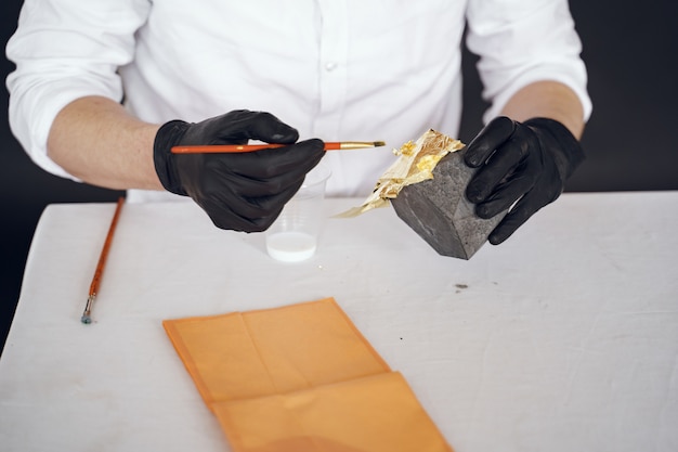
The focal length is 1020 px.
> what depth is the spot at pixel (103, 87) at
No need to be exact.
104 cm
> depth from camera for the grey concrete block
No need to be exact.
87 cm
> What's the depth of the clear plastic cup in this frame? No need to be exact.
96 cm
> i need the depth for the paintbrush at (272, 145)
No need to be exact.
85 cm
> How far away from the viewer does the black latex glove at (236, 173) sit? No need to be exact.
85 cm
